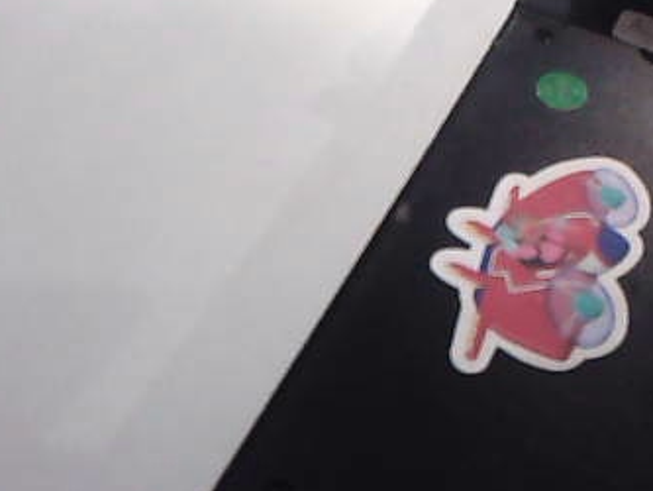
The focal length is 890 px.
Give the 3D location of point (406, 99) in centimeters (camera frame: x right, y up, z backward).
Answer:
(1.8, 3.2, -19.4)

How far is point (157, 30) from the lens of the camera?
0.196 meters

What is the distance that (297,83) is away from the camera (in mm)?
193

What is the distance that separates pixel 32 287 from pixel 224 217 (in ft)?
0.117

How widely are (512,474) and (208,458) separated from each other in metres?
0.054

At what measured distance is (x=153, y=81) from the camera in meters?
0.189

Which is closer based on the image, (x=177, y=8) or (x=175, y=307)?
(x=175, y=307)

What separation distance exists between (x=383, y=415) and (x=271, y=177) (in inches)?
2.68

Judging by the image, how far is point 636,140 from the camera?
159 mm

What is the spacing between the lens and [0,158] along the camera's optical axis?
17.6 cm

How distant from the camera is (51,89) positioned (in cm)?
18.5

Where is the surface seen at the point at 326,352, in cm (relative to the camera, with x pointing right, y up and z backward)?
(0.0, -1.6, -13.3)

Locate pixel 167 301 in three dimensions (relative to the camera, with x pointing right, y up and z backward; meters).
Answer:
(-0.028, -0.010, -0.166)

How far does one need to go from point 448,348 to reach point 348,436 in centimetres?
2.0

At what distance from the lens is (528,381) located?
131 mm

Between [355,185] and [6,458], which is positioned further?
[355,185]

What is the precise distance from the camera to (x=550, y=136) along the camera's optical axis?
15.8 centimetres

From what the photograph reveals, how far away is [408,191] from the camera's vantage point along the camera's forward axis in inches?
5.93

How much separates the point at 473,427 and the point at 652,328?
0.035 m

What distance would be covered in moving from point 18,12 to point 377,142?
80 mm

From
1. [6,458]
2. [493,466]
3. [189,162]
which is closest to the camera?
[493,466]

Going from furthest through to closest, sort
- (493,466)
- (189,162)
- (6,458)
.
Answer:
(189,162)
(6,458)
(493,466)

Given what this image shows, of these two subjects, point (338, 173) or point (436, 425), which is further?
point (338, 173)
